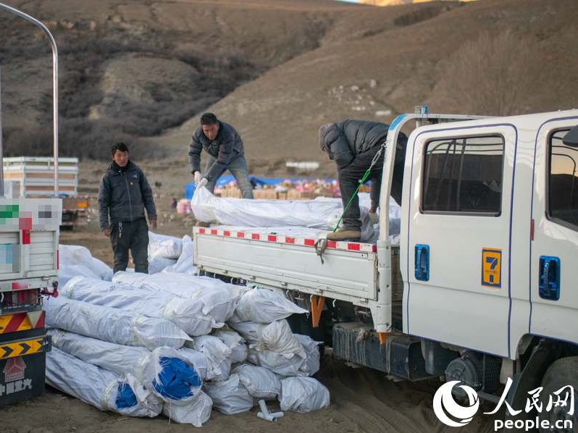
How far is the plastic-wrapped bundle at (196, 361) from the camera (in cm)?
488.3
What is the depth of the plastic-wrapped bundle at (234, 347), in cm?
528.5
